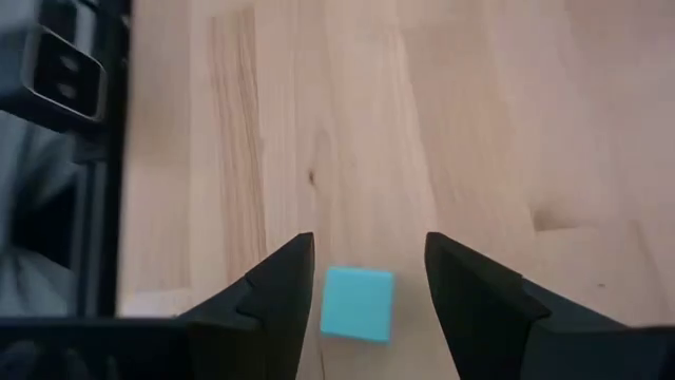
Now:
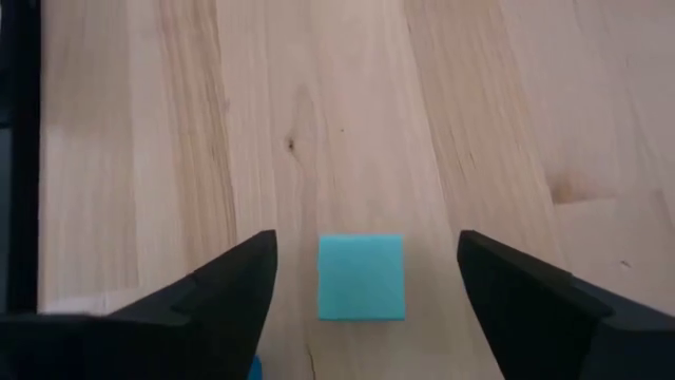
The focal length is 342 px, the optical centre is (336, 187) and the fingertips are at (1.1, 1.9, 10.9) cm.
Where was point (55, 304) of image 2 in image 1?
[129, 297]
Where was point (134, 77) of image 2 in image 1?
[192, 122]
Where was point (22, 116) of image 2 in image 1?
[112, 153]
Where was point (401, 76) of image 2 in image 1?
[404, 121]
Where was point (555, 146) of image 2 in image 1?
[538, 180]
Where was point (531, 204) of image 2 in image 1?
[515, 229]
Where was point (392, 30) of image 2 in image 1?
[398, 82]
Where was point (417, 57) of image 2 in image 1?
[418, 105]
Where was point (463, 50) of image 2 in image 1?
[459, 99]
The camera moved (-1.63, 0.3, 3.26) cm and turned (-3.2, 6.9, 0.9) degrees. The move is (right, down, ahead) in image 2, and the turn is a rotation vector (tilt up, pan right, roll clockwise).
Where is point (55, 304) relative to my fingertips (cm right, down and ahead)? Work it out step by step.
Match in image 1: (129, 297)
Lens distortion: small
Corrected for the turn = (129, 297) rotated by (3.2, -6.9, -0.9) degrees = (74, 288)
Parallax in x = 74 - 55 = 19 px
Pixels from centre = 74 - 336 = -262 px
Depth = (focal length * move right - pixels from centre * move ahead) / parallax = (342 * (-1.63) - (-262) * 3.26) / 19 = (-557.46 - (-854.12)) / 19 = 296.66 / 19 = 15.6 cm
Right of the camera: about -13.0 cm
Down from the camera: about 5.4 cm
Offset = (right, down, depth) - fingertips = (-13.0, 5.4, 15.6) - (1.1, 1.9, 10.9) = (-14.1, 3.5, 4.7) cm
Would the fingertips close on that exact spot? no
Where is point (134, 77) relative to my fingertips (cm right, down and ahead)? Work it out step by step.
Match in image 1: (192, 122)
Lens distortion: small
Corrected for the turn = (192, 122) rotated by (3.2, -6.9, -0.9) degrees = (137, 100)
Parallax in y = 100 - 77 = 23 px
Pixels from centre = 100 - 187 = -87 px
Depth = (focal length * move down - pixels from centre * move ahead) / parallax = (342 * 0.3 - (-87) * 3.26) / 23 = (102.6 - (-283.62)) / 23 = 386.22 / 23 = 16.8 cm
Right of the camera = (x - centre x) * depth / focal length = (134 - 336) * 16.8 / 342 = -9.9 cm
Down from the camera = (y - centre y) * depth / focal length = (77 - 187) * 16.8 / 342 = -5.4 cm
Offset = (right, down, depth) - fingertips = (-9.9, -5.4, 16.8) - (1.1, 1.9, 10.9) = (-11.0, -7.3, 5.9) cm
Would the fingertips close on that exact spot? no
